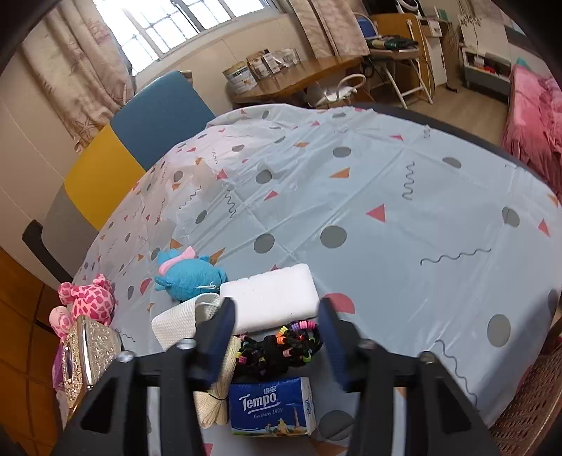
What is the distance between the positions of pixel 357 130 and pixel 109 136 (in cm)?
95.3

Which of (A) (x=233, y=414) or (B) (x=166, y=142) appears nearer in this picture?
(A) (x=233, y=414)

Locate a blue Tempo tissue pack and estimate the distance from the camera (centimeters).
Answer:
(270, 407), 14.1 centimeters

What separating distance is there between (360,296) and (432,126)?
338 mm

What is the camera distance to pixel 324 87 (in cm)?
74.2

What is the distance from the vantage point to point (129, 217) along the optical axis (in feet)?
1.986

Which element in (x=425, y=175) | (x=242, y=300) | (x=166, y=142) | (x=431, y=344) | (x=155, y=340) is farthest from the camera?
(x=166, y=142)

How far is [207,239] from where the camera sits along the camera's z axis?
0.350m

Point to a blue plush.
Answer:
(190,275)

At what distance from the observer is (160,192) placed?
1.645 ft

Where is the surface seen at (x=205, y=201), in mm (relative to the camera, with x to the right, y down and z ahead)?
(-139, -85, 405)

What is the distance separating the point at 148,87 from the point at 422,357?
1112mm

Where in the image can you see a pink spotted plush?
(88,298)

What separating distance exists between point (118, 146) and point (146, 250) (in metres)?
0.615

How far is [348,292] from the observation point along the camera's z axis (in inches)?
7.94

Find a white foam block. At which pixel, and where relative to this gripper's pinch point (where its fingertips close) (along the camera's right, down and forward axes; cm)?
(272, 298), offset (-0.4, 1.5, 7.4)

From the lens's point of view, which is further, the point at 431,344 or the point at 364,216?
the point at 364,216

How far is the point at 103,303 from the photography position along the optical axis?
1.103 feet

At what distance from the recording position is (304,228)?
10.79 inches

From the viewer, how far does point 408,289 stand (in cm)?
17.3

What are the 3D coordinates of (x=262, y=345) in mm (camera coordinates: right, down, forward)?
(-12, 90, 178)
